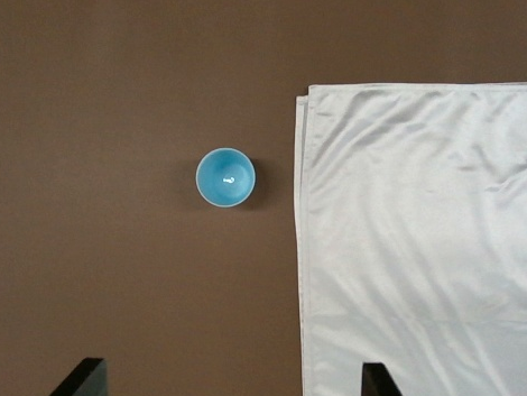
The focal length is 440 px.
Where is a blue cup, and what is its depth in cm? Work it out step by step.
Pixel: (225, 171)
Endpoints: (196, 177), (255, 177)
Size in pixels = 255 - 196 = 59 px
Real size ≈ 7.9 cm
Distance = focal length × real size / size in pixels = 440 × 7.9 / 59 = 58.9 cm
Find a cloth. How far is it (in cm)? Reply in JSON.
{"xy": [456, 204], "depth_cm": 63.3}
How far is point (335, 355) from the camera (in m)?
0.65
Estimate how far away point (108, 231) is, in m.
0.66
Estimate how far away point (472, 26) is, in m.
0.62
